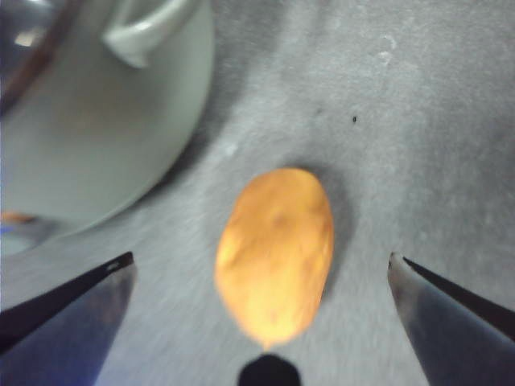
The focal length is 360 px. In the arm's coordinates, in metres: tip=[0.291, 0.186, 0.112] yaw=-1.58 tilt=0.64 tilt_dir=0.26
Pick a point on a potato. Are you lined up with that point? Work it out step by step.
Potato: pixel (274, 255)
Going straight down, the gripper lands at: (280, 266)
Offset right in the picture: about -0.003 m
Offset up in the picture: about 0.005 m
Picture right, in the arm's axes = (cos(yaw), sin(yaw)) = (cos(-1.58), sin(-1.58)) = (-0.009, -1.000)
Picture up, in the arm's axes = (-sin(yaw), cos(yaw)) = (1.000, -0.009)
Move = offset right * picture right + offset up * picture up = -0.003 * (-0.009, -1.000) + 0.005 * (1.000, -0.009) = (0.005, 0.003) m
Target = tip + move = (0.291, 0.186) + (0.005, 0.003) = (0.296, 0.189) m
Length of the move = sqrt(0.005^2 + 0.003^2) = 0.006 m
Lined up (within 0.02 m)? 0.006 < 0.02, so yes
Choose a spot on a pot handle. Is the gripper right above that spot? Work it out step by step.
Pot handle: pixel (131, 42)
Going straight down, the gripper lands at: (280, 266)
Offset right in the picture: about -0.054 m
Offset up in the picture: about 0.089 m
Picture right, in the arm's axes = (cos(yaw), sin(yaw)) = (cos(-1.58), sin(-1.58)) = (-0.009, -1.000)
Picture up, in the arm's axes = (-sin(yaw), cos(yaw)) = (1.000, -0.009)
Move = offset right * picture right + offset up * picture up = -0.054 * (-0.009, -1.000) + 0.089 * (1.000, -0.009) = (0.089, 0.053) m
Target = tip + move = (0.291, 0.186) + (0.089, 0.053) = (0.380, 0.239) m
Length of the move = sqrt(0.089^2 + 0.053^2) = 0.104 m
Lined up (within 0.02 m)? 0.104 >= 0.02, so no
